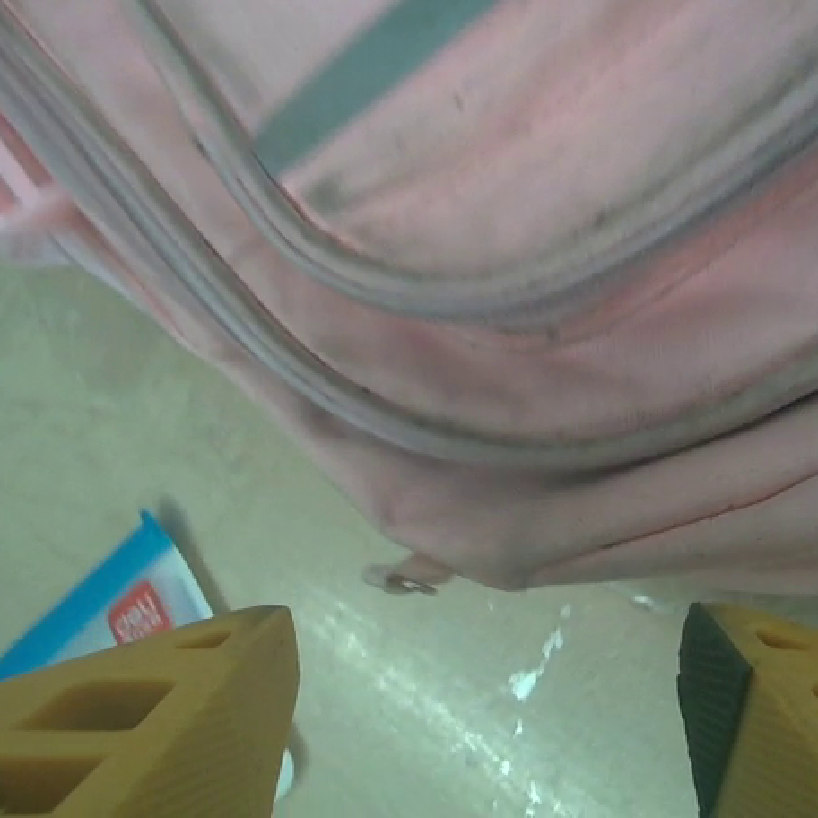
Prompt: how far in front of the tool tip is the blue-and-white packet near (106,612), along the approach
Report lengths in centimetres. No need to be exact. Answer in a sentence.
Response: The gripper's remaining advance to be level with the blue-and-white packet near (106,612) is 8 centimetres.

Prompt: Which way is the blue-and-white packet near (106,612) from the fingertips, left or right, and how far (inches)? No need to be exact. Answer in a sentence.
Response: Lining my fingers up with the blue-and-white packet near (106,612) takes a sideways move of 4 inches left.

